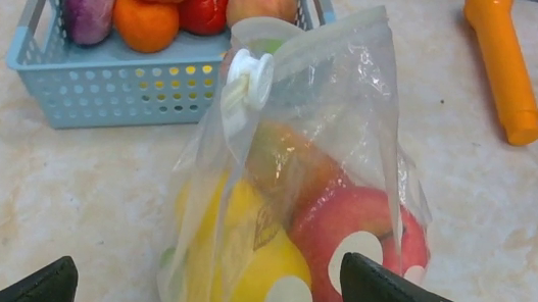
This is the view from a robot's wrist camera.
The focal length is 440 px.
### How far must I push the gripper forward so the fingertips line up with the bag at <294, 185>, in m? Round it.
0.05 metres

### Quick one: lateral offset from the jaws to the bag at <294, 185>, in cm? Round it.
Right by 4 centimetres

